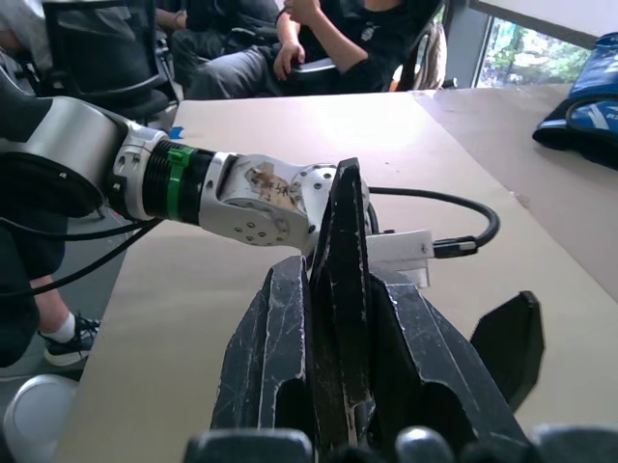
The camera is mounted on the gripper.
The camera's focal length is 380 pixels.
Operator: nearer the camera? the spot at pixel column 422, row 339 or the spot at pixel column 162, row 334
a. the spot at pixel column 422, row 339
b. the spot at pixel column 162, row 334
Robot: a
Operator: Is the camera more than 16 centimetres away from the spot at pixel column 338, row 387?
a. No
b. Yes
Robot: a
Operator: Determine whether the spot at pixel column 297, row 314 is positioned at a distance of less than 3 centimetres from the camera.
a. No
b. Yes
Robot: a
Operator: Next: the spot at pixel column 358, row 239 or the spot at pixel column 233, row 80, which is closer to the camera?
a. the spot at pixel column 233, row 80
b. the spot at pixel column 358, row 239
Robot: b
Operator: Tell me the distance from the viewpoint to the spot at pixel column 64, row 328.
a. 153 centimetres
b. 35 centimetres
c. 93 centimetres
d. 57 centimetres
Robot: c
